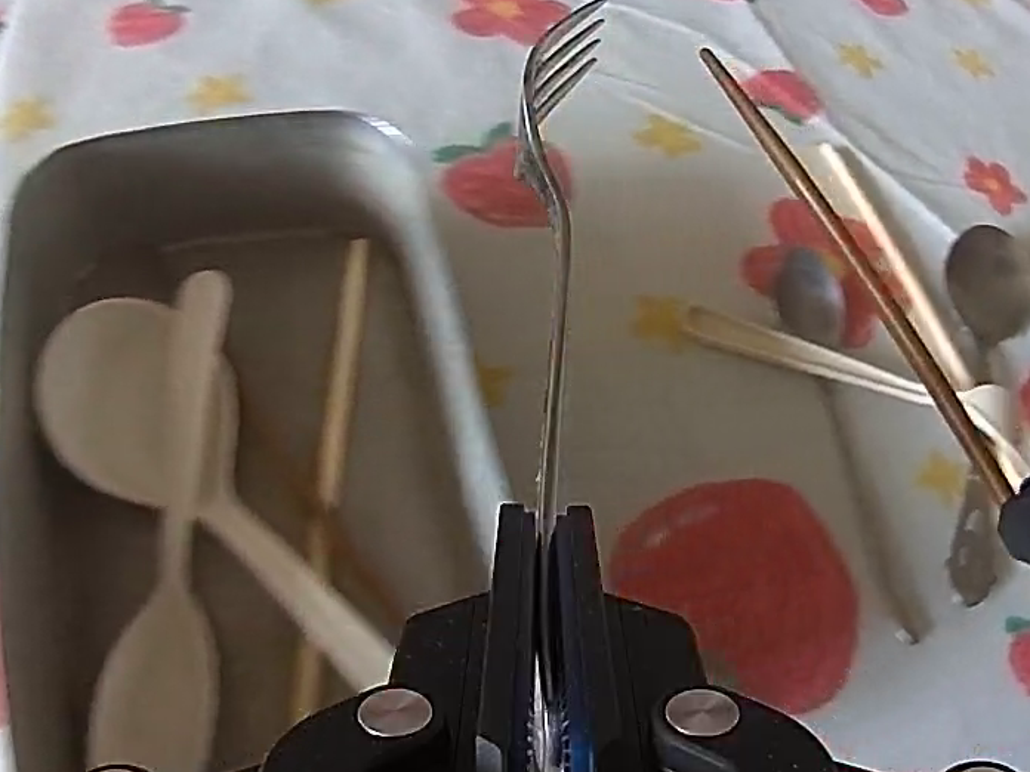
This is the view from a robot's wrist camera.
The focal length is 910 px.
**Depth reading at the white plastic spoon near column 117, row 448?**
9.0 inches

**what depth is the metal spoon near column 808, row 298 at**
12.4 inches

